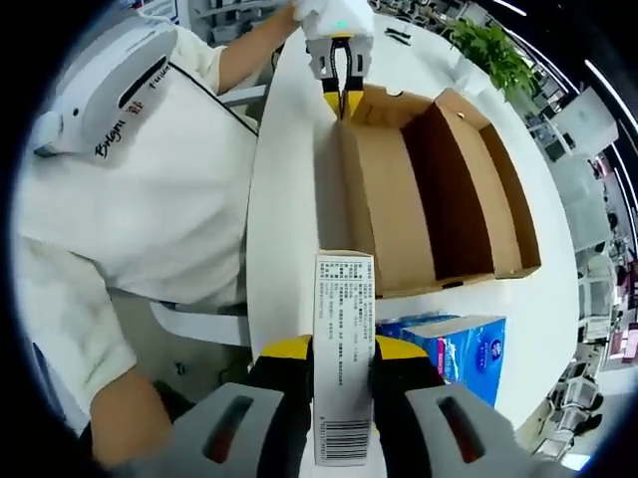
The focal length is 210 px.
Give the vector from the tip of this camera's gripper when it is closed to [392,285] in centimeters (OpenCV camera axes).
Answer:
(6.1, -0.1, 13.2)

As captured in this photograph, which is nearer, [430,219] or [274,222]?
[274,222]

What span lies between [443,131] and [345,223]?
0.211m

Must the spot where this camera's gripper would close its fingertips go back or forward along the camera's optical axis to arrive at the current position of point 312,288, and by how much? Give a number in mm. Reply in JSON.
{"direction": "forward", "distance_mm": 115}

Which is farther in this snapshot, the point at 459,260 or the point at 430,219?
the point at 430,219

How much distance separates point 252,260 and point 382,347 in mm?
191

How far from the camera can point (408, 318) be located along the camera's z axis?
0.253 meters

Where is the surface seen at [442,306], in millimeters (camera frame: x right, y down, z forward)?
(154, 92, 268)

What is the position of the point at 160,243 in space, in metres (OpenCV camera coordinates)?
(-0.204, 0.001, 0.182)

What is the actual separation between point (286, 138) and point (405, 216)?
216mm

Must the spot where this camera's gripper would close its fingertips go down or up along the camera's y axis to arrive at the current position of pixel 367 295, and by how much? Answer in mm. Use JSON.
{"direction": "up", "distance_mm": 30}

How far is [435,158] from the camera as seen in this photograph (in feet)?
0.940

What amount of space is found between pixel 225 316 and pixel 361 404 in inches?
11.30

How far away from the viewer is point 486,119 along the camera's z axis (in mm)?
286

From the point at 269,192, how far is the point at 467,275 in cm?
28.0

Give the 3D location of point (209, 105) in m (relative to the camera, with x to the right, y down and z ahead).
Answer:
(-0.178, -0.195, 0.208)

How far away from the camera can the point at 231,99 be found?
0.388 meters

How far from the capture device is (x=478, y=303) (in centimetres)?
28.2

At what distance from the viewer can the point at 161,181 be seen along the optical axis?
0.159 m

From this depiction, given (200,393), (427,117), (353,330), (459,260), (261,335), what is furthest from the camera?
(200,393)

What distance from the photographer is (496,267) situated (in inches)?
7.97

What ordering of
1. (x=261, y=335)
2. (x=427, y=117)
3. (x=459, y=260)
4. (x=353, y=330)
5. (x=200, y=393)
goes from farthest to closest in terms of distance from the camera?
(x=200, y=393), (x=427, y=117), (x=459, y=260), (x=261, y=335), (x=353, y=330)

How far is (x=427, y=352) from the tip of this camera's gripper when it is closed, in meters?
0.063

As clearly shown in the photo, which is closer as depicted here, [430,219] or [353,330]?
[353,330]

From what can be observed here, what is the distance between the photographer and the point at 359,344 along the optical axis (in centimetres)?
9.2

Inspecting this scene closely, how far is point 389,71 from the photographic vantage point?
42.5 cm

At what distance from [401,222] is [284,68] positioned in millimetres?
439
